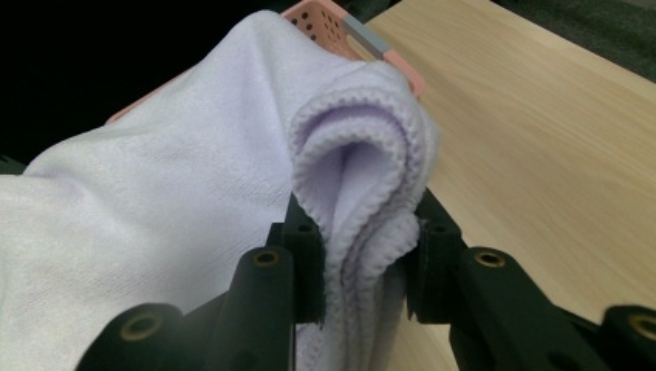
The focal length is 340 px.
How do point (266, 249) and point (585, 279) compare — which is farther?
point (585, 279)

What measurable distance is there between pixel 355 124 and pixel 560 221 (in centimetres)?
28.2

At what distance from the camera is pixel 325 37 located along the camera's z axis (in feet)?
1.39

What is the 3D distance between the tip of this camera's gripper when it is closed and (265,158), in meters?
0.06

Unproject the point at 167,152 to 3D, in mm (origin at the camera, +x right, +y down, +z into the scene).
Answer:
(-78, -16, 165)

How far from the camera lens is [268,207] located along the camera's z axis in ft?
0.48

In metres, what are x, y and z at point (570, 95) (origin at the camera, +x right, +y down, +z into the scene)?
(0.242, -0.090, 0.332)

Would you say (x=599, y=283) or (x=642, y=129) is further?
(x=642, y=129)

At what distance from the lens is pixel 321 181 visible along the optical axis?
0.09 metres

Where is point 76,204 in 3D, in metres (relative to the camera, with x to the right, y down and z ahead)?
(-0.117, 0.009, 0.156)

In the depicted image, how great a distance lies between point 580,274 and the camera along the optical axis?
10.08 inches

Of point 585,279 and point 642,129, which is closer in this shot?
point 585,279

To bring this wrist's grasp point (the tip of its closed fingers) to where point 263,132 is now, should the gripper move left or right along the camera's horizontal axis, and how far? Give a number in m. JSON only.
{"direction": "left", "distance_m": 0.038}

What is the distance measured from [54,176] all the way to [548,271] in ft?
1.09

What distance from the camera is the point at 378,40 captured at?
0.32m

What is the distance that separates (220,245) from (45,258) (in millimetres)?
70

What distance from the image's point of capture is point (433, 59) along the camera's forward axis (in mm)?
405

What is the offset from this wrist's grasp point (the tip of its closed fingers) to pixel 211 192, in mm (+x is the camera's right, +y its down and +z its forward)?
(-62, -3, 42)

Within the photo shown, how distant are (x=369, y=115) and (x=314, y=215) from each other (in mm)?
28

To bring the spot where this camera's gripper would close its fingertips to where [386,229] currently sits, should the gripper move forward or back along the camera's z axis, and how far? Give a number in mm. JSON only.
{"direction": "back", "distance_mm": 31}

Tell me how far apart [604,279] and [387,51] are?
25.6 centimetres

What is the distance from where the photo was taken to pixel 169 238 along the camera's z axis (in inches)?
5.56

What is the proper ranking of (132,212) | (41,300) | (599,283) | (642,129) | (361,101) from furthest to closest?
(642,129) → (599,283) → (132,212) → (41,300) → (361,101)

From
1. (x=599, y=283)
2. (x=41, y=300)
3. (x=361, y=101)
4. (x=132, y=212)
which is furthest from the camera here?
(x=599, y=283)

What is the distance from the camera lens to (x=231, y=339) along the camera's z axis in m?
0.05

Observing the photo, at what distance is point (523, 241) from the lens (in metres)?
0.28
